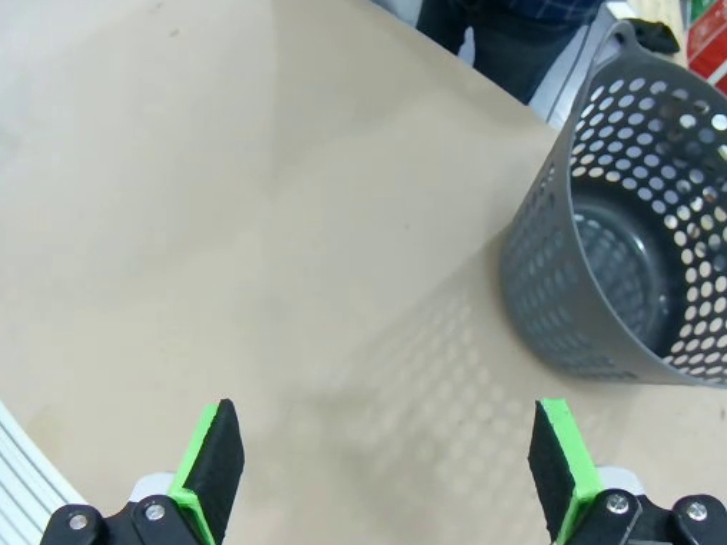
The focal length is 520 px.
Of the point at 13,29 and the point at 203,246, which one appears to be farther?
the point at 13,29

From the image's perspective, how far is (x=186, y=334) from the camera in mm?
435

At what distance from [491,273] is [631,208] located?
16.6 centimetres

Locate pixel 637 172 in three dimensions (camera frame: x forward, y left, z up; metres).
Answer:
(0.441, -0.259, 0.096)

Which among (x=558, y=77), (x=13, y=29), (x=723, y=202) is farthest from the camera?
(x=558, y=77)

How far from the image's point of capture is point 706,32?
160.5 centimetres

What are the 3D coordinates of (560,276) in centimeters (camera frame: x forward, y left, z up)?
(31.2, -12.4, -0.3)

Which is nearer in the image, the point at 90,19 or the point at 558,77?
the point at 90,19

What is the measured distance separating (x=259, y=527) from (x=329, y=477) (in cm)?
7.5

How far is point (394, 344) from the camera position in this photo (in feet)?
1.469

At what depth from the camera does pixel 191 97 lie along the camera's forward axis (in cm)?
50.2

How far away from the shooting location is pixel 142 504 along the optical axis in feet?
0.300

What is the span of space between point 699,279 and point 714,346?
3.15 inches

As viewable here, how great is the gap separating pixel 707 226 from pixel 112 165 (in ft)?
1.901

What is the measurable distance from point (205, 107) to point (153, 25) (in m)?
0.150

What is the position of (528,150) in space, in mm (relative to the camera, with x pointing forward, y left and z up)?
(515, -171, 127)

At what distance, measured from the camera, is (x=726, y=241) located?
39.4 cm

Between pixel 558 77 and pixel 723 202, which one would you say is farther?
pixel 558 77

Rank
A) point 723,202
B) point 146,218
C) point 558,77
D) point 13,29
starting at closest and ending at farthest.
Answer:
point 723,202
point 146,218
point 13,29
point 558,77

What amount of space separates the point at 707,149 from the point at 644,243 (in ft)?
0.445

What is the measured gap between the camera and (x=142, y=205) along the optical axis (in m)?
0.465

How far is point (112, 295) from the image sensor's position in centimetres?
43.9

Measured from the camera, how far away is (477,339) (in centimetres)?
45.4
